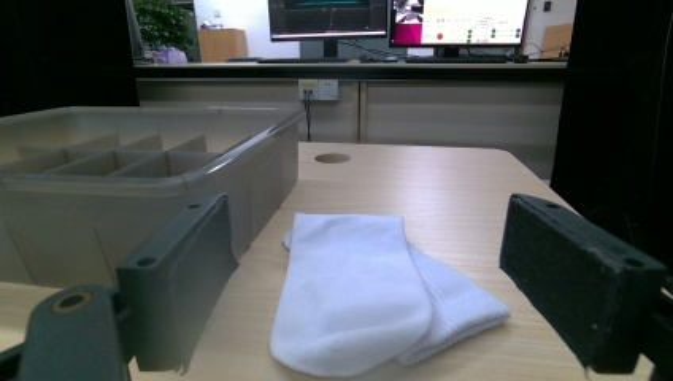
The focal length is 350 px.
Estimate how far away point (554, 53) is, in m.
1.580
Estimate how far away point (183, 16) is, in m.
2.387
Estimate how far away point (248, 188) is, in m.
0.243
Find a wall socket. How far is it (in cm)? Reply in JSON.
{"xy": [323, 88], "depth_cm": 138.5}
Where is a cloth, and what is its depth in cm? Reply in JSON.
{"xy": [376, 305], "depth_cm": 17.6}
